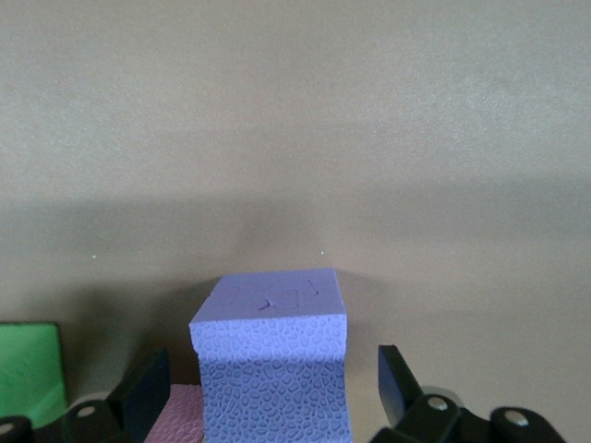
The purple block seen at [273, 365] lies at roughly 12.9 centimetres from the camera.
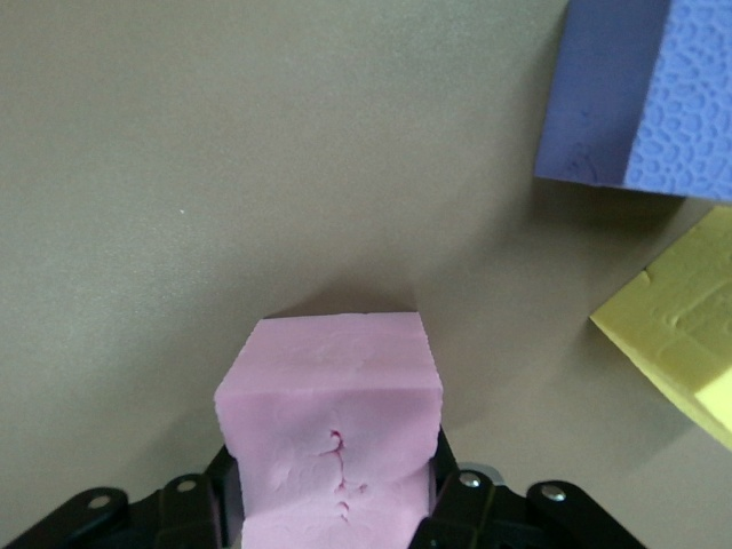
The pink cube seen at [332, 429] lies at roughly 12.3 centimetres from the camera.
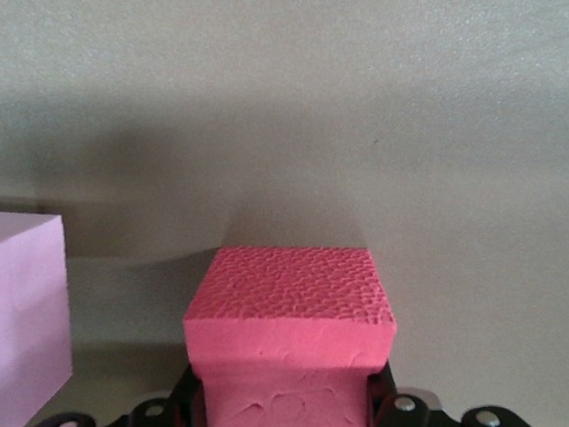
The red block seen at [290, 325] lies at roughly 12.3 centimetres from the camera.
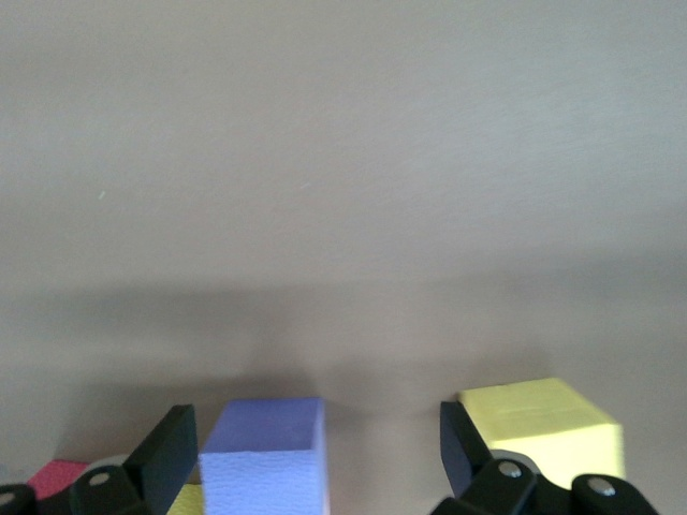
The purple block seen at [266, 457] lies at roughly 19.4 centimetres from the camera.
